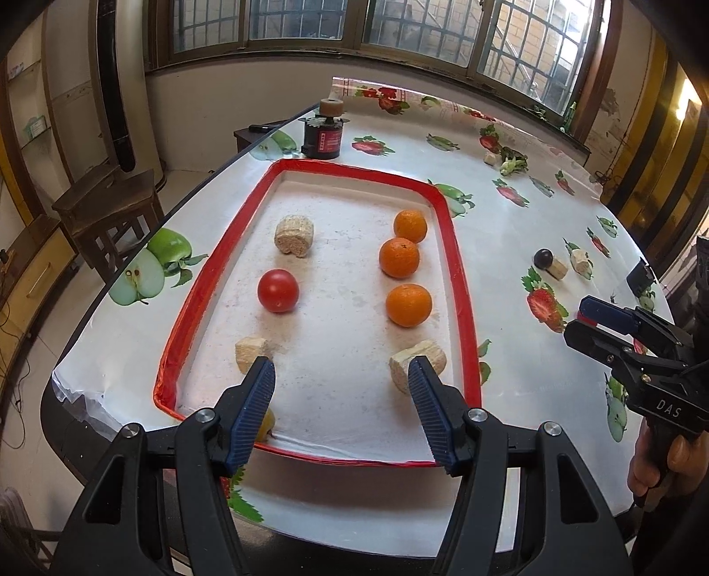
Q1. Tell me the distance between the camera and the red-rimmed white rectangular tray at (452, 248). (Unit: centimeters) Roughly is fine.
A1. About 25 centimeters.

Q2. Tell me the distance between the camera and the spot at (398, 432). (Unit: centimeters) Roughly is fine.
A2. About 16 centimeters.

Q3. Tell me the distance between the camera and the spot at (176, 103). (Unit: centimeters) Roughly is fine.
A3. About 124 centimeters.

Q4. Tell me the distance between the camera and the spot at (509, 422). (Unit: centimeters) Roughly is fine.
A4. About 17 centimeters.

